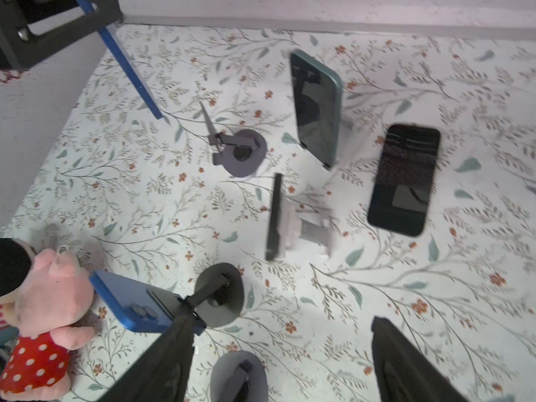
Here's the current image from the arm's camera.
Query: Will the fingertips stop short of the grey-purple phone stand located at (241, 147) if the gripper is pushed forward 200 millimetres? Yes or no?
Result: yes
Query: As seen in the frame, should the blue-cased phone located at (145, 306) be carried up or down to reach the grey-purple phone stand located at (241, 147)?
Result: up
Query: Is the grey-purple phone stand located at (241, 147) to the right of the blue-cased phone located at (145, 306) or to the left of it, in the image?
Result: right
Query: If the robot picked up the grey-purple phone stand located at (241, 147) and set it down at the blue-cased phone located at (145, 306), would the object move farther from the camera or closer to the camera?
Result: closer
